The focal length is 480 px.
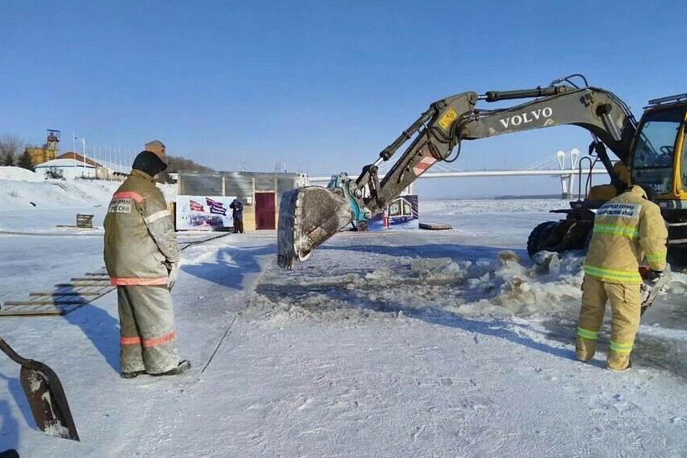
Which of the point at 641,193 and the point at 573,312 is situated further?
the point at 573,312

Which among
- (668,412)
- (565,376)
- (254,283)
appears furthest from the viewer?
(254,283)

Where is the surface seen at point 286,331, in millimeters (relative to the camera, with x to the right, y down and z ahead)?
(-642, 1159, 5482)

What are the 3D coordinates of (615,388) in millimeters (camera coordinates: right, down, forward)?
(2149, 1264, 3795)

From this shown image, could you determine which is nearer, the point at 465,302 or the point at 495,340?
the point at 495,340

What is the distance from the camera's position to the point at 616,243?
4.28 metres

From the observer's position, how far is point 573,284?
282 inches

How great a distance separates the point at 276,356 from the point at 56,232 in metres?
16.7

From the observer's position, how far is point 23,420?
3.28 meters

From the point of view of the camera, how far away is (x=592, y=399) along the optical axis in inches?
142

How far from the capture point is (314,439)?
9.98ft

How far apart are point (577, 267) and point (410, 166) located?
3317mm

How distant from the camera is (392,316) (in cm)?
608

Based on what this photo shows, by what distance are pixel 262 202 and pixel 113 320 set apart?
17.5 m

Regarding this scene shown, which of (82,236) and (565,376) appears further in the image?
(82,236)

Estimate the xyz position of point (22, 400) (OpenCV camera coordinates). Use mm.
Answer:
(-2359, 1259, 3587)

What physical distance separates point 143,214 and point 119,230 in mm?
227

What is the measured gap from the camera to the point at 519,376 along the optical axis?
406 cm

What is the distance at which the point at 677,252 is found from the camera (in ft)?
31.2

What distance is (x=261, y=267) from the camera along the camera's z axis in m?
10.6

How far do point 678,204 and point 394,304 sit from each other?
494 cm

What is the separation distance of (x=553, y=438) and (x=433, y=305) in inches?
144

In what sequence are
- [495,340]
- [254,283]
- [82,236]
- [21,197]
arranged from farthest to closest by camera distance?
[21,197]
[82,236]
[254,283]
[495,340]
